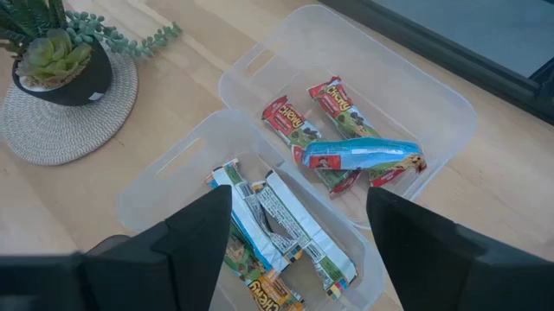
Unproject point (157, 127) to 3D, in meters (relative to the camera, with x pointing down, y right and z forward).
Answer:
(-0.035, -0.150, 0.354)

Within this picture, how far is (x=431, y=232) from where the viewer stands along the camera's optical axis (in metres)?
0.071

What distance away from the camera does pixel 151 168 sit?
0.249 metres

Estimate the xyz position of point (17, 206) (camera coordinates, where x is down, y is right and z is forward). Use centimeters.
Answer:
(6.4, -32.3, 34.8)

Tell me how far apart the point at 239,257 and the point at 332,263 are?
88mm

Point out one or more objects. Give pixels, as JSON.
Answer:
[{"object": "clear bins", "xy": [260, 104]}]

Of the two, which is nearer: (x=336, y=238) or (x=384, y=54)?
(x=336, y=238)

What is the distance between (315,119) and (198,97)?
15.3 centimetres

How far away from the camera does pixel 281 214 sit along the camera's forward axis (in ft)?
0.909

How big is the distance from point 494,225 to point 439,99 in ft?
0.456

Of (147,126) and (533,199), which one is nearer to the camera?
(533,199)

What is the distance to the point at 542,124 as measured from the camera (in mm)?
286

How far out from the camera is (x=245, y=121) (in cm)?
27.2

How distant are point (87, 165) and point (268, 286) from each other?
0.272m

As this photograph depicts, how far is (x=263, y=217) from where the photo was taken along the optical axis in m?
0.277

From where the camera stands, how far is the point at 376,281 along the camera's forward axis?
254 mm

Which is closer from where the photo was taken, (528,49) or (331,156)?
(331,156)

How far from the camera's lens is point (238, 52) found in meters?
0.375
